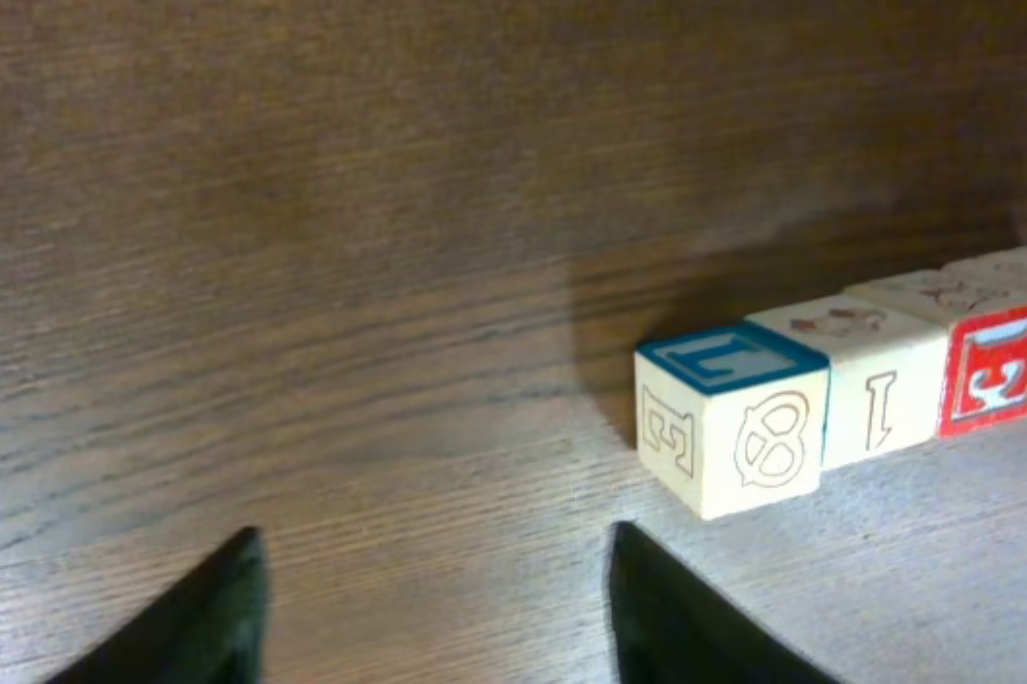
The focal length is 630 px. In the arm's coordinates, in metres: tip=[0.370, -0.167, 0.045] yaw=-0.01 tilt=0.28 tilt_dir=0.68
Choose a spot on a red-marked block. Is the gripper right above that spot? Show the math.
Red-marked block: at (998, 321)
Going straight down, the gripper lands at: (387, 417)
Error right in the picture ~ 0.134 m
Error up in the picture ~ 0.024 m
Picture right, in the arm's axes = (cos(yaw), sin(yaw)) = (cos(-0.01), sin(-0.01)) = (1.000, -0.010)
Picture up, in the arm's axes = (-sin(yaw), cos(yaw)) = (0.010, 1.000)
Move = error right * picture right + error up * picture up = 0.134 * (1.000, -0.010) + 0.024 * (0.010, 1.000) = (0.134, 0.023) m
New position = tip + move = (0.370, -0.167) + (0.134, 0.023) = (0.504, -0.144) m
Length of the move = sqrt(0.134**2 + 0.023**2) = 0.136 m
Lined up (within 0.02 m)? 0.136 >= 0.02, so no
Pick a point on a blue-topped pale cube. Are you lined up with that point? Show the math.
Blue-topped pale cube: at (732, 385)
Going straight down, the gripper lands at: (387, 417)
Error right in the picture ~ 0.068 m
Error up in the picture ~ 0.014 m
Picture right, in the arm's axes = (cos(yaw), sin(yaw)) = (cos(-0.01), sin(-0.01)) = (1.000, -0.010)
Picture up, in the arm's axes = (-sin(yaw), cos(yaw)) = (0.010, 1.000)
Move = error right * picture right + error up * picture up = 0.068 * (1.000, -0.010) + 0.014 * (0.010, 1.000) = (0.068, 0.013) m
New position = tip + move = (0.370, -0.167) + (0.068, 0.013) = (0.438, -0.154) m
Length of the move = sqrt(0.068**2 + 0.013**2) = 0.069 m
Lined up (within 0.02 m)? 0.069 >= 0.02, so no
